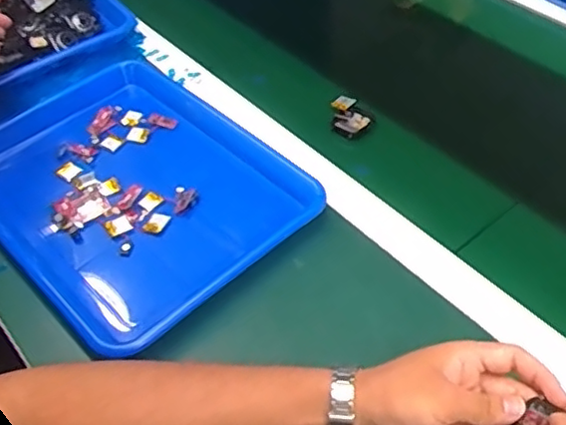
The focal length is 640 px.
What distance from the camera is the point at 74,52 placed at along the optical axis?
0.771 metres

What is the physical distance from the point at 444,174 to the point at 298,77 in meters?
0.209

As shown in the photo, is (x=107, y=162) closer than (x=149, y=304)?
No

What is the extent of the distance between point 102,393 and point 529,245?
384 millimetres

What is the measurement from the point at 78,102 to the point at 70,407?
0.400 meters

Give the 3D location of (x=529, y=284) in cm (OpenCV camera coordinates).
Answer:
(21.6, 6.3, 55.5)

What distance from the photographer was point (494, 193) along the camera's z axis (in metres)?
0.613

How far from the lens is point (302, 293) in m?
0.555

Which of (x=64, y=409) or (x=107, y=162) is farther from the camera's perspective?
(x=107, y=162)

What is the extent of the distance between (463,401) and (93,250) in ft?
1.149

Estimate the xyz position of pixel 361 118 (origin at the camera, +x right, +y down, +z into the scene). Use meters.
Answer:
(0.084, -0.101, 0.681)

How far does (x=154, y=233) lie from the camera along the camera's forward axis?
594mm

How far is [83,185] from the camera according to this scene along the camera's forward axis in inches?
25.04

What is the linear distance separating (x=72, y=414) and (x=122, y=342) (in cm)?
8.8

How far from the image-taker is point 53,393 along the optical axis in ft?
1.366

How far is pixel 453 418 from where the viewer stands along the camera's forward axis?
1.325 ft

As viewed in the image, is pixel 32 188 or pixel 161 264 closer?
pixel 161 264

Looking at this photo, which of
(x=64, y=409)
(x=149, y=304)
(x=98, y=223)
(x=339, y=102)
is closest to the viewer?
(x=64, y=409)

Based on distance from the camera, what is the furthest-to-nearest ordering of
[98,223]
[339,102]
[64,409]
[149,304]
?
[339,102], [98,223], [149,304], [64,409]

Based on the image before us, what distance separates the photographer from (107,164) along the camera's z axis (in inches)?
25.94

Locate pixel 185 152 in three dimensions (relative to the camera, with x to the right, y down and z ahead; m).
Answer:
(-0.101, -0.063, 0.665)

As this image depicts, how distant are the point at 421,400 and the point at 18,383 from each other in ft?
0.858

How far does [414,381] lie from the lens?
41.4 centimetres
